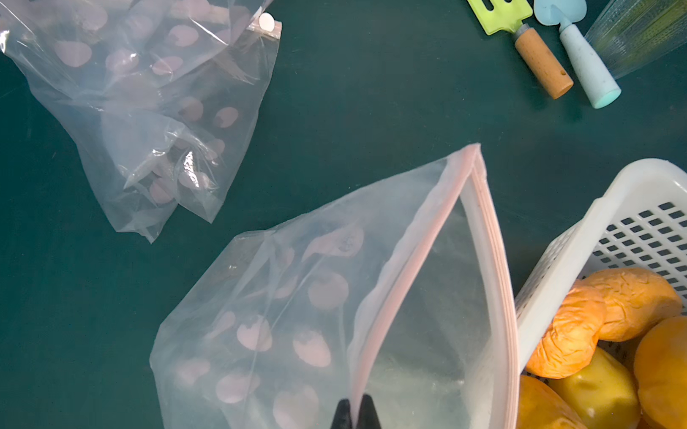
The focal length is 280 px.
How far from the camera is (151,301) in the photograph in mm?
256

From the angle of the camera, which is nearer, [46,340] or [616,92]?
[46,340]

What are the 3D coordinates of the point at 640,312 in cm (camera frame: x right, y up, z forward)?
(25.3, -7.8, 22.5)

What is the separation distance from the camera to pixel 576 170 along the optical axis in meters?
0.313

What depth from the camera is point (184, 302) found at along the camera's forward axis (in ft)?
0.840

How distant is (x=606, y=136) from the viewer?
1.064 ft

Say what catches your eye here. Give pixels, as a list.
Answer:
- zipper bag (287,316)

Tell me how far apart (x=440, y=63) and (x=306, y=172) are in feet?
0.632

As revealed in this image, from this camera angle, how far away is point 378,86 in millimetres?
316

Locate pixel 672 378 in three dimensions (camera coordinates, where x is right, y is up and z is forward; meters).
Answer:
(0.247, -0.114, 0.193)

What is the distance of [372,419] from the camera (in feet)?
0.247

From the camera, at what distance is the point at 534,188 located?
0.305 metres

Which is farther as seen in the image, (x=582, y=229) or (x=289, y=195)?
(x=289, y=195)

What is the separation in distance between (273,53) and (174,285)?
0.238 metres

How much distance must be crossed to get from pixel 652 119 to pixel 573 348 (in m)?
0.306

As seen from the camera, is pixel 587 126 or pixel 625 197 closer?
pixel 625 197

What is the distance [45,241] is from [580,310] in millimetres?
460

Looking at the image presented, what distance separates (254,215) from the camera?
10.93 inches
